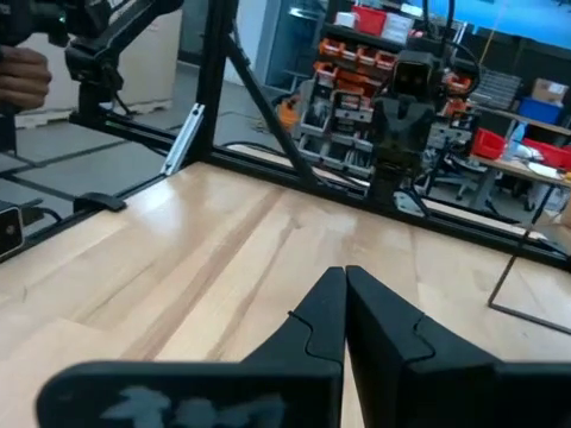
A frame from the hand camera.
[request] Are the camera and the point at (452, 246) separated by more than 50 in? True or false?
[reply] False
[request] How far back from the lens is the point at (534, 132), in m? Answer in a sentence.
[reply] Seen from the camera, the point at (534, 132) lies at a depth of 3.746 m.
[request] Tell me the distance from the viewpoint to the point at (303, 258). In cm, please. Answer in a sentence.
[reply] The point at (303, 258) lies at roughly 50.8 cm from the camera.
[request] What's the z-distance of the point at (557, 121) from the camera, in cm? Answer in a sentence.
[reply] From the lens, the point at (557, 121) is about 378.0 cm away.
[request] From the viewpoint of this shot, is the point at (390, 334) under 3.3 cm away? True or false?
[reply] False
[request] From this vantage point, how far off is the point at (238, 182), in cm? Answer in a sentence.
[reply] The point at (238, 182) is at a depth of 70.6 cm.
